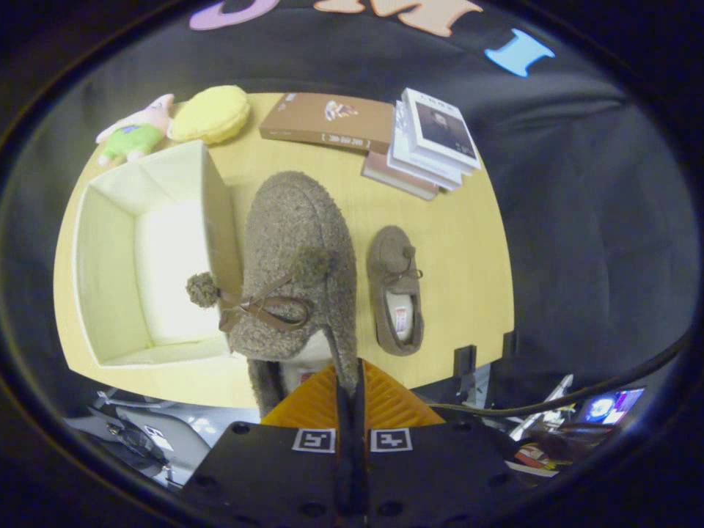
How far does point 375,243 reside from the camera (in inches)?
15.06

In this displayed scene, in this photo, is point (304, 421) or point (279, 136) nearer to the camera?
point (304, 421)

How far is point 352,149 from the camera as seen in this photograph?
18.33 inches

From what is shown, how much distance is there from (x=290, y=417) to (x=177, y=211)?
412 millimetres

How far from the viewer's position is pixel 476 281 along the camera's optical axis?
475 millimetres

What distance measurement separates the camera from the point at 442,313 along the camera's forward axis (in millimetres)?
435

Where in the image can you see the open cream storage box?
[100, 256]

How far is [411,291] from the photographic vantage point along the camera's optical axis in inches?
13.18

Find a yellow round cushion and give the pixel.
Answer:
[210,113]

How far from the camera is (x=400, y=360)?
0.395m

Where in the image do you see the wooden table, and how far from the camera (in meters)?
(460,242), 0.489 meters

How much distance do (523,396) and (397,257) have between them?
4.673 ft

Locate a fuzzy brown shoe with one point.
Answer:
(295,265)

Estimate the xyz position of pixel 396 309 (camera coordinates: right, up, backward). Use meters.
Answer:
(0.070, -0.081, -0.366)

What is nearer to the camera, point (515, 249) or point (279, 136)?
point (279, 136)

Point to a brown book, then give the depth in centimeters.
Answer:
[327,121], 39.8 centimeters

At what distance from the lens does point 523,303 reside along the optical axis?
88.7cm

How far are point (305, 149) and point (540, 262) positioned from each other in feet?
3.181

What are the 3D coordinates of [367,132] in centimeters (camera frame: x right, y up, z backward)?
(2.8, 29.3, -40.1)

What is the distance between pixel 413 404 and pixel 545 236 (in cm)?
100.7

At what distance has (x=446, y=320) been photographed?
434 mm

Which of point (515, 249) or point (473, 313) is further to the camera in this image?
point (515, 249)
